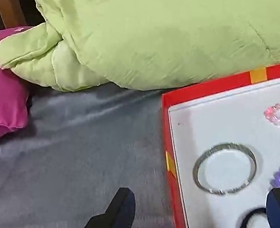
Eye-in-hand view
Camera-to-rolled green quilt seen at (199, 29) range? Answer in a sentence.
The depth is 33.5 cm.

Tell me how far into the scene pixel (263, 105) sits, measured from the camera. Tell me briefly.
28.8 cm or so.

What's the distance to pixel (214, 5) from the camera position? Answer in a sentence.
It's about 32.9 cm away.

Say the depth of pixel (62, 207). Tell me briefly.
Somewhere near 28.0 cm.

Please compare pixel (137, 170) and pixel (103, 141) and say which is nearer to the camera. Answer in a sentence.
Pixel (137, 170) is in front.

Out of pixel (149, 92) and pixel (208, 58), which is closer in? Tell me briefly.
Pixel (208, 58), I think.

Using depth, how far is pixel (103, 141) from the rolled green quilt seen at (199, 29)? Tell me briefly.
About 21.4 cm.

